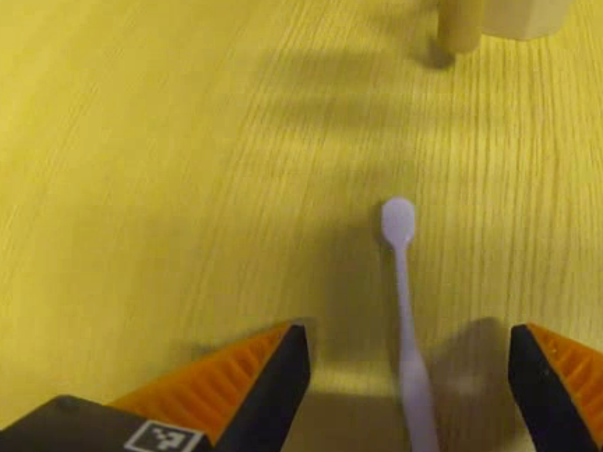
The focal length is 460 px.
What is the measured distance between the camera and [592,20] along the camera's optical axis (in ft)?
0.63

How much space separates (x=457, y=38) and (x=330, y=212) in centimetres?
11.1

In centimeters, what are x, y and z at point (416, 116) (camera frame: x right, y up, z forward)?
(5.3, 5.8, 19.7)

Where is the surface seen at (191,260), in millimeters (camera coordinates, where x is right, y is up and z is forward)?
(-50, -19, 200)

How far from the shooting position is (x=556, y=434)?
93 mm

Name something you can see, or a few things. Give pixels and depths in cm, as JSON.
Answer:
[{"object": "yellow desktop", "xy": [150, 141], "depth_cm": 22.9}, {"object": "pale toothbrush", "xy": [415, 371], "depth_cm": 15.9}]

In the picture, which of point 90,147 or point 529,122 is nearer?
point 529,122

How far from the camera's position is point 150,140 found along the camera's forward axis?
9.03 inches

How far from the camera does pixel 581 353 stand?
0.11 meters

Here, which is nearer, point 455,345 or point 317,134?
point 455,345

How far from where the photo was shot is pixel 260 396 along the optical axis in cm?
11.5

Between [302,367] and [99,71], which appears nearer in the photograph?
[302,367]

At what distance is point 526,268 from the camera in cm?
16.3

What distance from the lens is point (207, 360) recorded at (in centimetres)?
13.4

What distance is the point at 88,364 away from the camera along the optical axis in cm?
19.4

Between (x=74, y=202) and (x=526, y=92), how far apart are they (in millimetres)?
247

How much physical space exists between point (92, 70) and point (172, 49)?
64 mm

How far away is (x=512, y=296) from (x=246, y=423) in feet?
0.38
